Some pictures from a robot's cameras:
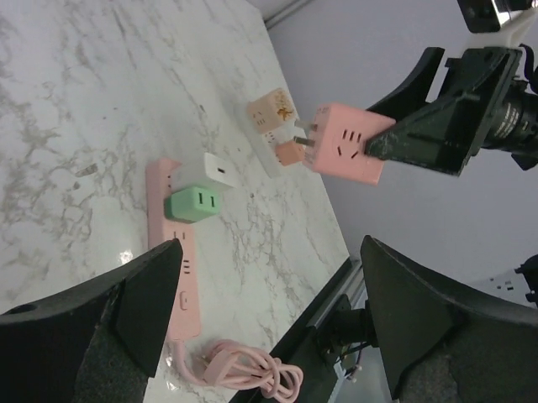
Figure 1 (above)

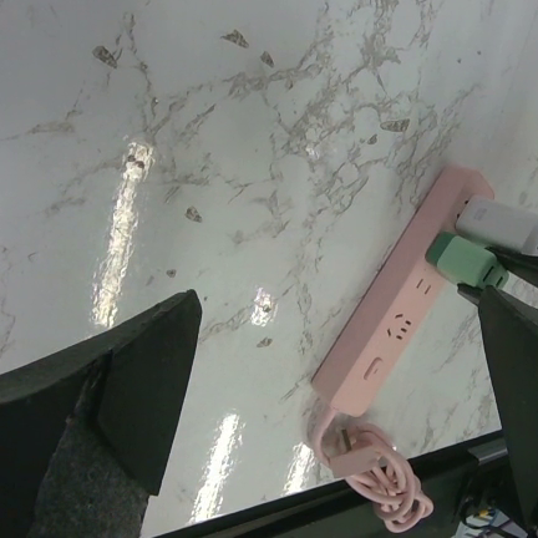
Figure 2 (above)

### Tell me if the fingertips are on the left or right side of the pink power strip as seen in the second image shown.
Left

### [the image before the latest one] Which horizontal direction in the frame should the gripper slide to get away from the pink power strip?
Right

